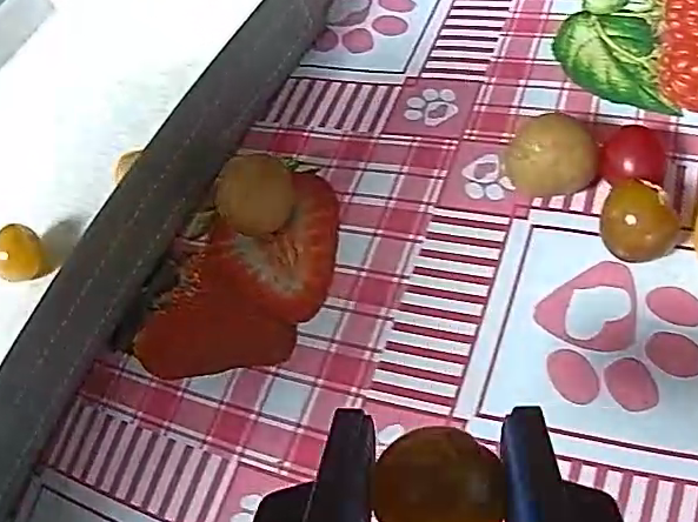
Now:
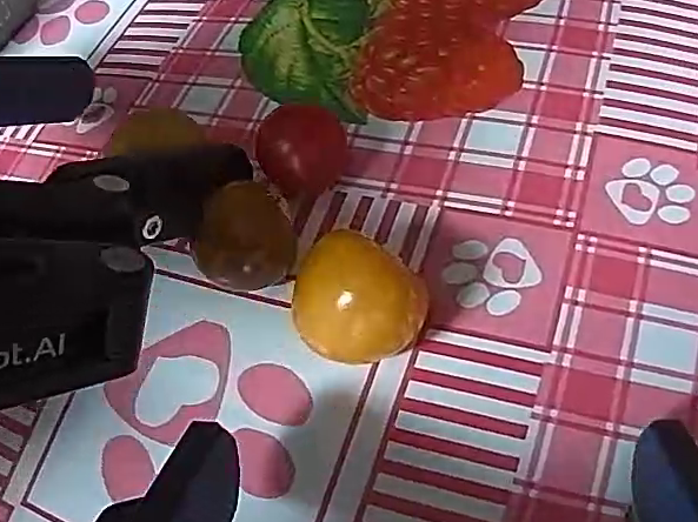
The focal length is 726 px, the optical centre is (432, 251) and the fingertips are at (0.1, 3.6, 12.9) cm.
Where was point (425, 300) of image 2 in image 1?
out of view
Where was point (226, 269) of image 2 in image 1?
[617, 223]
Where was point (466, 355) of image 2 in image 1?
out of view
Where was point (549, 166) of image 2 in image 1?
out of view
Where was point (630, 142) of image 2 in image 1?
out of view
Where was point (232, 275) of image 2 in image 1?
[622, 227]
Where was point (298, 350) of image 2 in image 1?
[687, 274]
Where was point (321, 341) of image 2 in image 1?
out of view
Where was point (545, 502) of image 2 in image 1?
out of view
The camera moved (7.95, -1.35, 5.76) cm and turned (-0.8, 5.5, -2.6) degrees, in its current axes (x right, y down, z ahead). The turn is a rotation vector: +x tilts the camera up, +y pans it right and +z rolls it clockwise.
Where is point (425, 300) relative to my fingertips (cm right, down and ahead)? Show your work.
Match in image 1: out of view, so can't triangulate
Estimated depth ≈ 13.3 cm
Right of the camera = (x - centre x) * depth / focal length = (425 - 432) * 13.3 / 726 = -0.1 cm
Down from the camera = (y - centre y) * depth / focal length = (300 - 251) * 13.3 / 726 = 0.9 cm
From the fingertips = (right, down, depth) - fingertips = (-0.1, 0.9, 13.3) - (0.1, 3.6, 12.9) = (-0.2, -2.7, 0.4) cm
Would the fingertips close on that exact spot? no
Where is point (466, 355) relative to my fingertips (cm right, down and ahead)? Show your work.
Match in image 1: out of view, so can't triangulate
Estimated depth ≈ 13.9 cm
Right of the camera = (x - centre x) * depth / focal length = (466 - 432) * 13.9 / 726 = 0.7 cm
Down from the camera = (y - centre y) * depth / focal length = (355 - 251) * 13.9 / 726 = 2.0 cm
From the fingertips = (right, down, depth) - fingertips = (0.7, 2.0, 13.9) - (0.1, 3.6, 12.9) = (0.6, -1.6, 1.0) cm
Would the fingertips close on that exact spot? maybe
